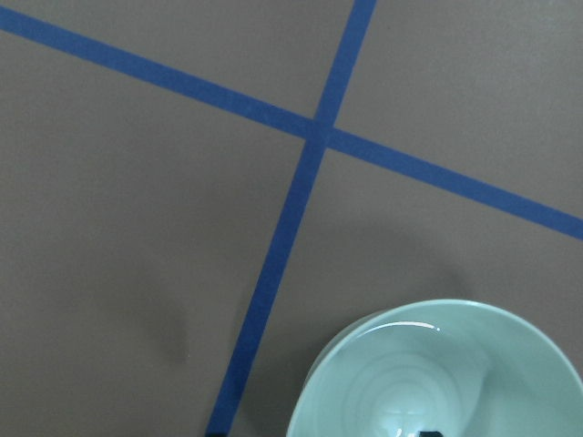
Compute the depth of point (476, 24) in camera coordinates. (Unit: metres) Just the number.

0.209

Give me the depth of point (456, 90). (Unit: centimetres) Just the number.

20.7

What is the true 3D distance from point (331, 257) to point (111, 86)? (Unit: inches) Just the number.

5.0

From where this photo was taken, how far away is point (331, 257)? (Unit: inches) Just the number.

7.8

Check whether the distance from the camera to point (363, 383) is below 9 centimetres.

no

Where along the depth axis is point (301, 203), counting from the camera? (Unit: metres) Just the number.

0.197

